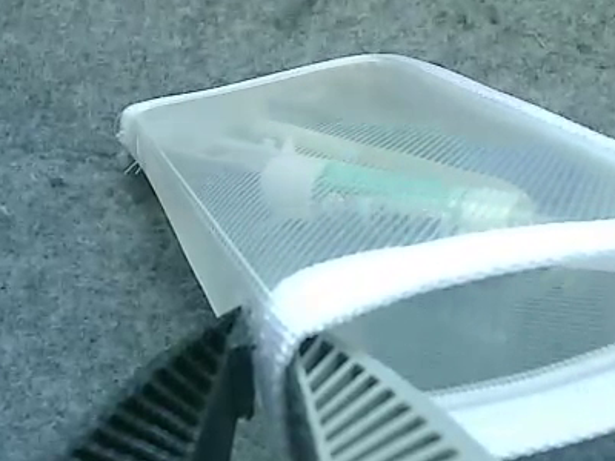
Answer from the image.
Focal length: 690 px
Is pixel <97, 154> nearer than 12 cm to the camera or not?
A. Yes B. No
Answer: B. No
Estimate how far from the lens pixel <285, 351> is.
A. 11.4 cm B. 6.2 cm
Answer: A. 11.4 cm
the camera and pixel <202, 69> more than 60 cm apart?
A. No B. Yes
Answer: A. No
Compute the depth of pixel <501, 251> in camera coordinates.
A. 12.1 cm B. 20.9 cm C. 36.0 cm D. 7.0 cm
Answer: A. 12.1 cm
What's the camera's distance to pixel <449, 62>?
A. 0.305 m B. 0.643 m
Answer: A. 0.305 m
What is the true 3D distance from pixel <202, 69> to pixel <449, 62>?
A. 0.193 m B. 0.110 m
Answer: B. 0.110 m
